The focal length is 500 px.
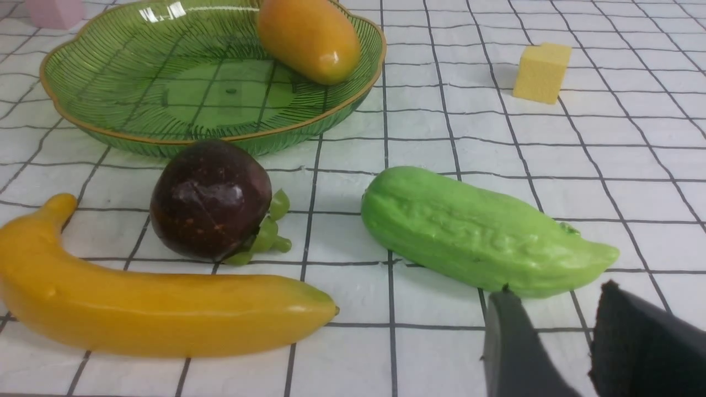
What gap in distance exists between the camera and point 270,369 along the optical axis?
23.3 centimetres

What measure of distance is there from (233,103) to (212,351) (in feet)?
0.745

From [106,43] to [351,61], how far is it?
7.87 inches

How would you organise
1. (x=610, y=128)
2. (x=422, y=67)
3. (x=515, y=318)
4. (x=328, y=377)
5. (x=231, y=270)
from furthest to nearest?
(x=422, y=67) > (x=610, y=128) > (x=231, y=270) > (x=328, y=377) > (x=515, y=318)

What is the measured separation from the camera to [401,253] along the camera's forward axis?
10.62 inches

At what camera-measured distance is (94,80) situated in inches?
15.35

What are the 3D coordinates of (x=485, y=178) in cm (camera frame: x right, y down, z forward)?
(8.2, -1.9, 33.7)

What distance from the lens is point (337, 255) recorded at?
28.4cm

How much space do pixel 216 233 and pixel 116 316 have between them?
57mm

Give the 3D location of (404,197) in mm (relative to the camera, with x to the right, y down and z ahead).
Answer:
(21, -5, 257)

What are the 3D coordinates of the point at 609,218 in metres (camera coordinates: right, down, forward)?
(0.152, 0.007, 0.311)

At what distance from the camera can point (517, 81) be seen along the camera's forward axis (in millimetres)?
404

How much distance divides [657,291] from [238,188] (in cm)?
22.9

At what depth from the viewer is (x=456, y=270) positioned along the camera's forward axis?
0.255 m

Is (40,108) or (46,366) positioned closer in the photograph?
(46,366)

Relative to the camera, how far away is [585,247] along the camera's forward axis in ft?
0.794

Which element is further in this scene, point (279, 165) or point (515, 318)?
point (279, 165)

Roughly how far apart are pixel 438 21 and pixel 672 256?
328 millimetres

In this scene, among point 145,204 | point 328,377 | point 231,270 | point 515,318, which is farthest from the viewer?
point 145,204

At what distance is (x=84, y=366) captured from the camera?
0.232 metres

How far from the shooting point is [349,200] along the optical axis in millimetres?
318

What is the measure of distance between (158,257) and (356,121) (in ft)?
0.579

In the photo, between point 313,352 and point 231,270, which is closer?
point 313,352
